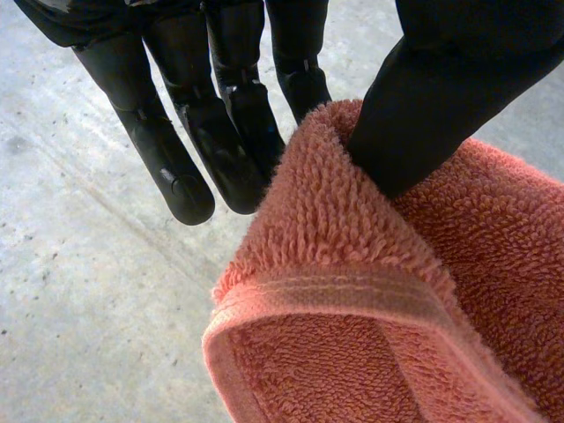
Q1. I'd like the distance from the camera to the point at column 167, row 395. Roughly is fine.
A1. around 57 centimeters

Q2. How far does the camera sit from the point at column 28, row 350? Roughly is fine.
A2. around 57 centimeters

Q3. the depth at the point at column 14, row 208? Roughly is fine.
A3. around 67 centimeters

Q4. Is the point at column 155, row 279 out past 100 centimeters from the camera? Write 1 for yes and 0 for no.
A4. 0

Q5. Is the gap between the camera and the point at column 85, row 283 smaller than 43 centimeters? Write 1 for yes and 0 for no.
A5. 0

